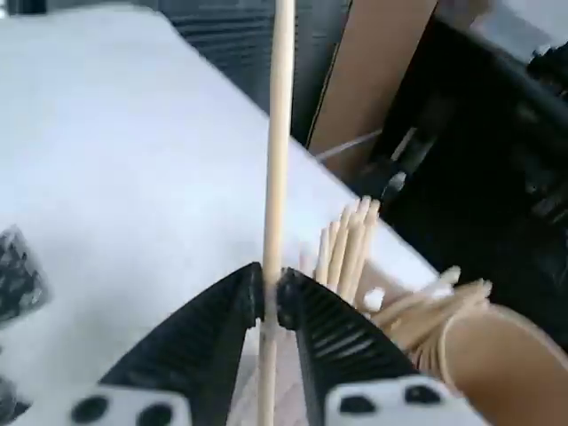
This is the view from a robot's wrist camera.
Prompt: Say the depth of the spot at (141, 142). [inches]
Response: Approximately 18.5 inches

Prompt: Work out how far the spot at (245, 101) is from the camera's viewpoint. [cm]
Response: Approximately 59.5 centimeters

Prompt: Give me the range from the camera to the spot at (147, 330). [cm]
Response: Approximately 33.1 centimeters

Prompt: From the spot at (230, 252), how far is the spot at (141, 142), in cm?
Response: Approximately 17.8 centimeters

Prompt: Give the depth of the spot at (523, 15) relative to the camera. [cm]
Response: Approximately 183.9 centimeters

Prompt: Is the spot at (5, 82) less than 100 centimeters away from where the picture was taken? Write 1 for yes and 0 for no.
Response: 1

